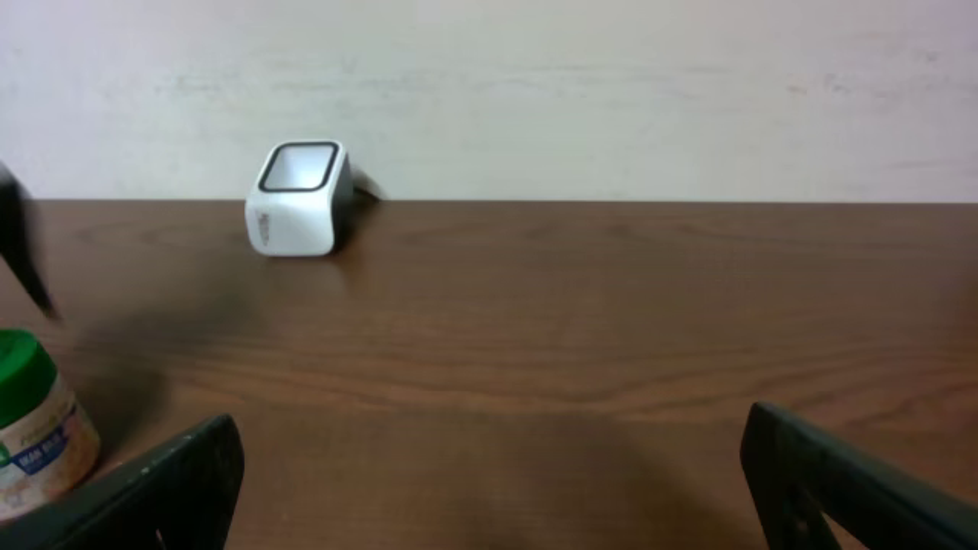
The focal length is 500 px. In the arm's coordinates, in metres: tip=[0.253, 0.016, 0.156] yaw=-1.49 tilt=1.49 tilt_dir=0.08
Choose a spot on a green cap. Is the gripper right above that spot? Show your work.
Green cap: at (28, 373)
Going straight down, the gripper lands: below the picture
Offset right in the picture ≈ -0.237 m
Offset up in the picture ≈ 0.126 m
Picture right, in the arm's axes = (cos(yaw), sin(yaw)) = (cos(-1.49), sin(-1.49)) = (0.081, -0.997)
Picture up, in the arm's axes = (-sin(yaw), cos(yaw)) = (0.997, 0.081)
Move = offset right × picture right + offset up × picture up = -0.237 × (0.081, -0.997) + 0.126 × (0.997, 0.081) = (0.106, 0.246) m
Goal = tip + move = (0.253, 0.016) + (0.106, 0.246) = (0.359, 0.262) m
Length of the move = √(0.106² + 0.246²) = 0.268 m
Lined up (within 0.02 m)? 0.268 ≥ 0.02, so no
